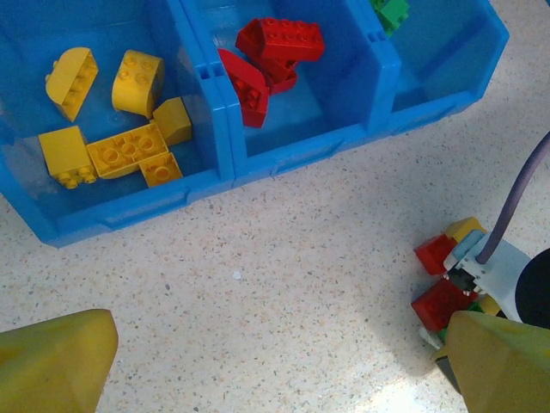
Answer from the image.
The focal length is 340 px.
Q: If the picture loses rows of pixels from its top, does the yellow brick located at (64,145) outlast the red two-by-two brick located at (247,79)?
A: Yes.
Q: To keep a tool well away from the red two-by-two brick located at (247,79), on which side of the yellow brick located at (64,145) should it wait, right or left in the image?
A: Left.
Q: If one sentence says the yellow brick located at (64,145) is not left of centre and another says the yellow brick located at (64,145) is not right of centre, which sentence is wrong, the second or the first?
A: The first.
